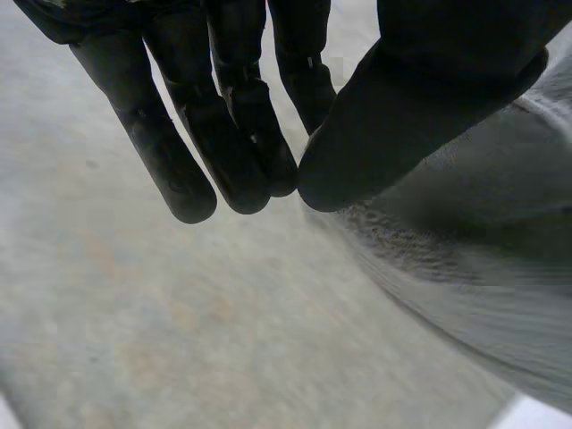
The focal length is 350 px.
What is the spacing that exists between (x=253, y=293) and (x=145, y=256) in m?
0.184

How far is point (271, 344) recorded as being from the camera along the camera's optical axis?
546 millimetres

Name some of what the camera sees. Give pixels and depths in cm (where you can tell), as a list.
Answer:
- bare tabletop [135, 313]: 54.2 cm
- towel [465, 259]

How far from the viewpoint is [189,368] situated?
0.530m

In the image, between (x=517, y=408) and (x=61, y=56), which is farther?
(x=61, y=56)

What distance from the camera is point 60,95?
608mm

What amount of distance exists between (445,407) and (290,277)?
1.032 ft

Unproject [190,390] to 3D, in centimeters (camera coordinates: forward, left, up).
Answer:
(52.4, 14.4, -26.0)

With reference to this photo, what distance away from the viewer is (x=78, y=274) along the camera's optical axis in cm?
54.8

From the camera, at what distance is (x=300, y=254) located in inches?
22.84

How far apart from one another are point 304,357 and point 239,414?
127 mm

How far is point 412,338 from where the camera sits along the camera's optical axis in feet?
1.844

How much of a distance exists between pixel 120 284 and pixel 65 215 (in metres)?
0.146

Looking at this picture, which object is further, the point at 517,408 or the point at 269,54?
the point at 269,54

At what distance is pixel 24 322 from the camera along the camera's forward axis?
0.529 m

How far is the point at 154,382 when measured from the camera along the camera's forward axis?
1.715 ft

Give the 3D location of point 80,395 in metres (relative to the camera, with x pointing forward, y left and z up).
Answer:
(0.513, 0.304, -0.263)
